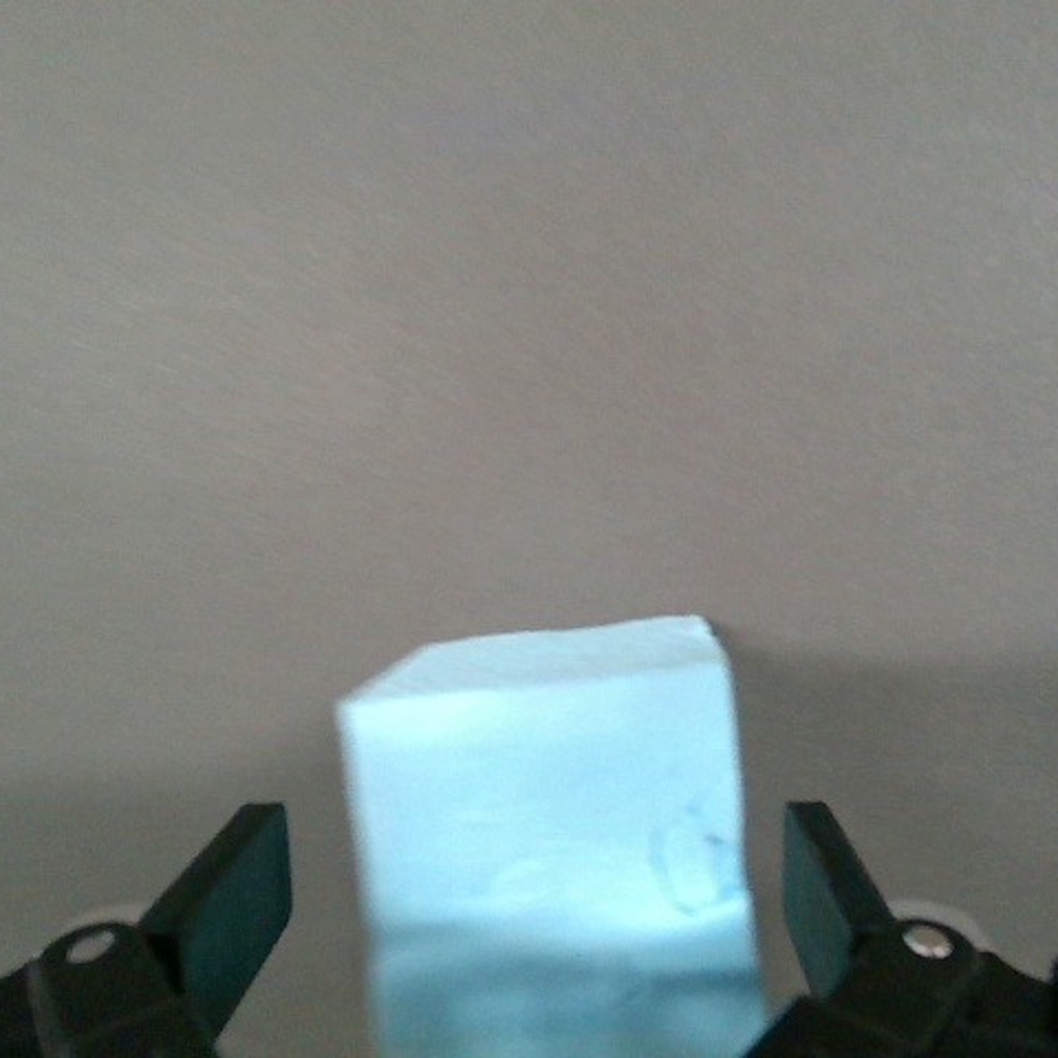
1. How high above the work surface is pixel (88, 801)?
0.0cm
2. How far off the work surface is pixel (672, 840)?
2.5cm
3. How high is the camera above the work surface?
18.3cm
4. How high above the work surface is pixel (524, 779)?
2.8cm
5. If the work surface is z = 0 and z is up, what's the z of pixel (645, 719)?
2.4cm
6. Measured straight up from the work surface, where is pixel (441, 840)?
2.9cm
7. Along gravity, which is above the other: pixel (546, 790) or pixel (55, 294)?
pixel (546, 790)
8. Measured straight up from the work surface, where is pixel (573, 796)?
2.8cm
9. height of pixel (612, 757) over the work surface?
2.6cm
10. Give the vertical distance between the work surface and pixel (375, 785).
2.7cm
